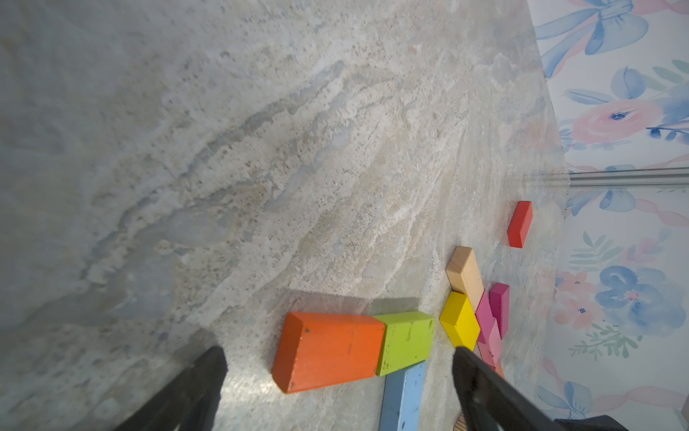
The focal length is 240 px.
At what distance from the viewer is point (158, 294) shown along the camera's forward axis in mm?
81

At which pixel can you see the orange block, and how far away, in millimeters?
(327,350), 113 millimeters

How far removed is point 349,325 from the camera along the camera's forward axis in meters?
0.121

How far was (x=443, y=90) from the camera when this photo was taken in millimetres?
186

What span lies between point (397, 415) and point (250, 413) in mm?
104

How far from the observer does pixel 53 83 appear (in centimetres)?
6.3

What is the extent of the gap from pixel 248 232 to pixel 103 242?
4.3cm

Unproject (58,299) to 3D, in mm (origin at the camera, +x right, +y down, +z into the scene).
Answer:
(-78, 21, 67)

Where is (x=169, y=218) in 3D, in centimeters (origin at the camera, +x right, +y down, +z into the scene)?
(-5.8, 0.0, 8.2)

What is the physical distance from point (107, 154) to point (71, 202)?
0.015 meters

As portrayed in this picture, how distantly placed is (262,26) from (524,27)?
0.365 meters

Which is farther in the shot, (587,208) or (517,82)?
(587,208)

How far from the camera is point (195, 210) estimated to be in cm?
8.6

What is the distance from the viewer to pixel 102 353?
0.242 ft

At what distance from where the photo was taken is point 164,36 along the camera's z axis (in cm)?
7.7

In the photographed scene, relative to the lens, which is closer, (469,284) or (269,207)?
(269,207)

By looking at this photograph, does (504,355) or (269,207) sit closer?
(269,207)

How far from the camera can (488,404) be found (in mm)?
72
